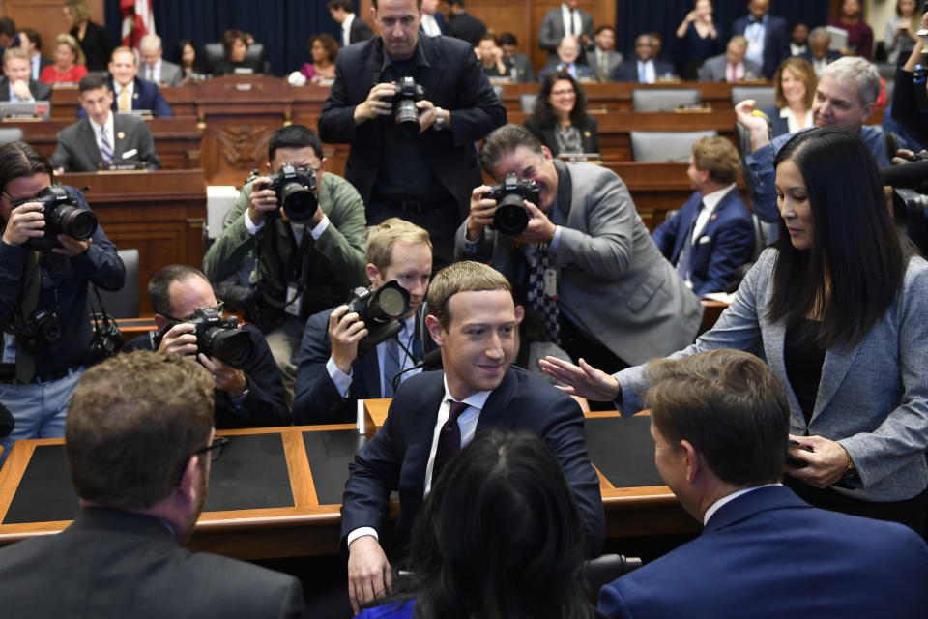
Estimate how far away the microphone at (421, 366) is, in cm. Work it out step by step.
Opposite edges: (392, 381), (441, 357)
Actual span parallel to the image plane ≈ 12.6 cm
Span in pixels = sqrt((441 - 392)^2 + (381 - 357)^2) = 55 px
Focal length ≈ 940 px
Depth = focal length * actual span / span in pixels = 940 * 12.6 / 55 = 215.3 cm
